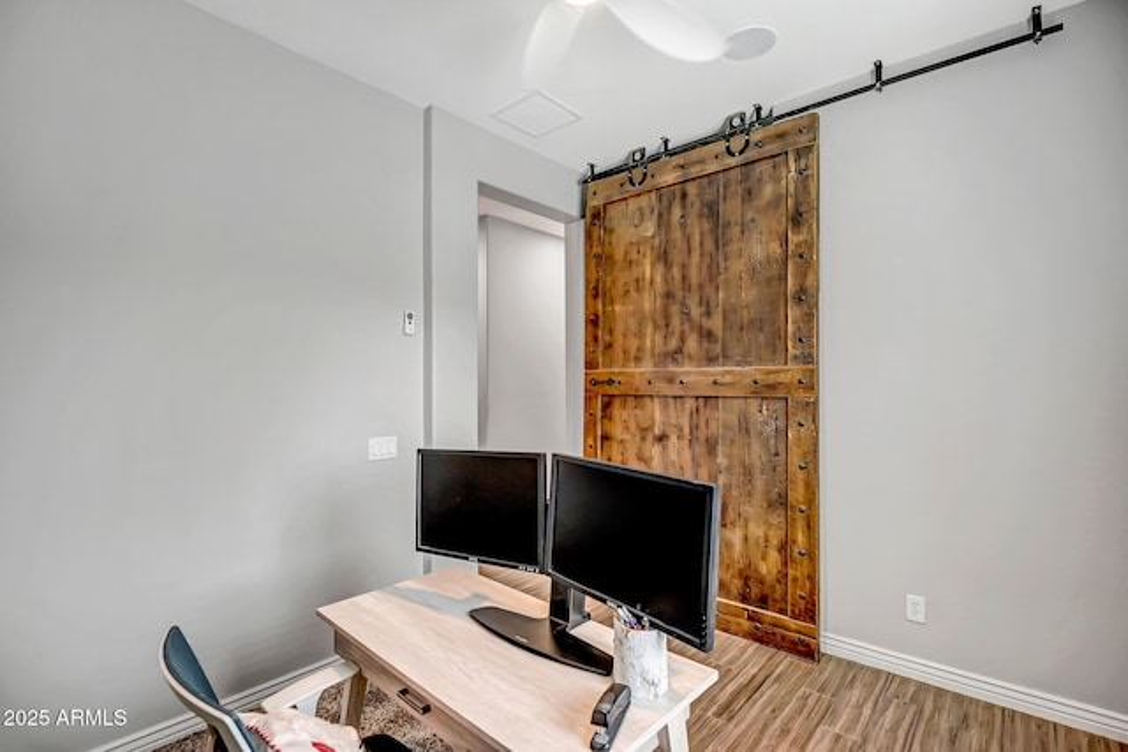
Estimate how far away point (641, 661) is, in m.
1.187
